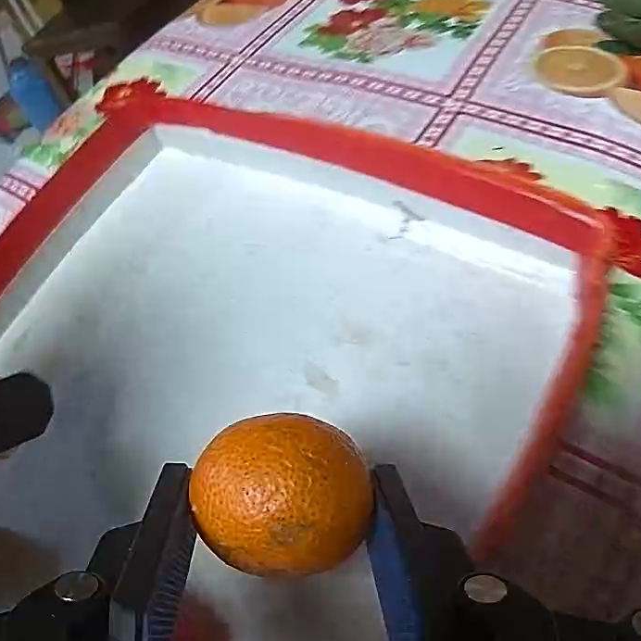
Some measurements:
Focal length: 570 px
How far is the orange seen at [279, 486] from where the picture was taken? Use meters. Digits only.
=> 0.098
Teleop here, how wide is the orange seen at [279, 486] so I can set the jaws? Use meters. Digits only.
=> 0.035
